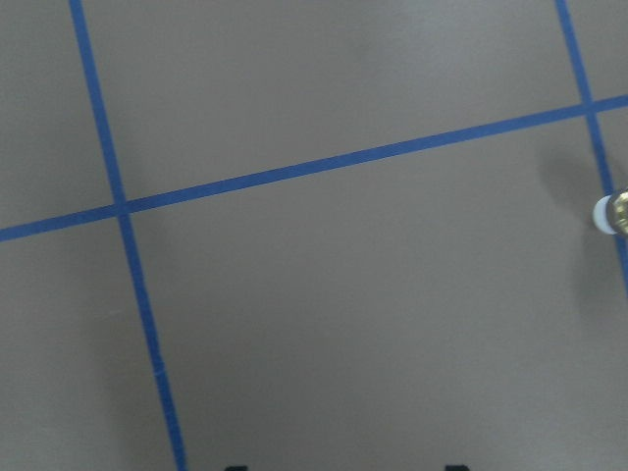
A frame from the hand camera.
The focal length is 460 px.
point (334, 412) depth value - 37.7 cm.
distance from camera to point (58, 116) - 37.1 cm.
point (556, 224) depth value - 38.3 cm.
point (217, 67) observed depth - 37.6 cm.
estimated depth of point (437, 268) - 38.0 cm.
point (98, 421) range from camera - 37.2 cm.
